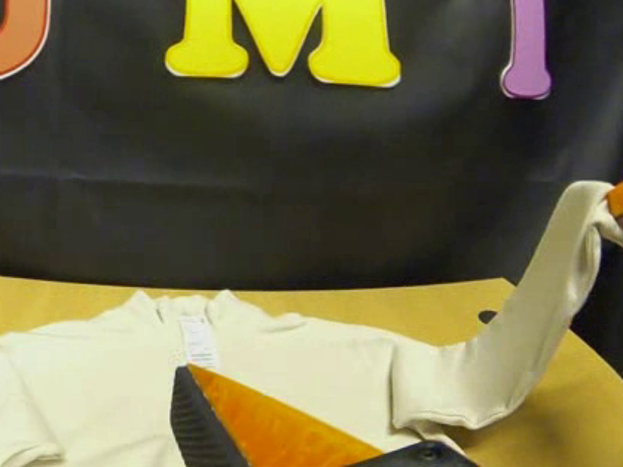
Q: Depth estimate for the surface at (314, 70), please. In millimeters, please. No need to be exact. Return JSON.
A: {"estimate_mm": 623}
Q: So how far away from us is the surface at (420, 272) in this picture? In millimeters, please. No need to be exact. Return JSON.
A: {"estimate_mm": 816}
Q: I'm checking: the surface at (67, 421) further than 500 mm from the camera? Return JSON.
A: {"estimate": false}
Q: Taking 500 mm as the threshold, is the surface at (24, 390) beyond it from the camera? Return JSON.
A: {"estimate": false}
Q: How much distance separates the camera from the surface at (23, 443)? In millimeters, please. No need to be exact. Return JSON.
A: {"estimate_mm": 287}
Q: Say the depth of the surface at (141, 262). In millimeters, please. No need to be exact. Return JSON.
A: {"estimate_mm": 661}
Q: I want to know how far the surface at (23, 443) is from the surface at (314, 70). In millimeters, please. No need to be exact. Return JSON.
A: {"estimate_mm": 593}
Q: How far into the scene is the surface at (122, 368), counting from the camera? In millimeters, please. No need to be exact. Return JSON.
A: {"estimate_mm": 475}
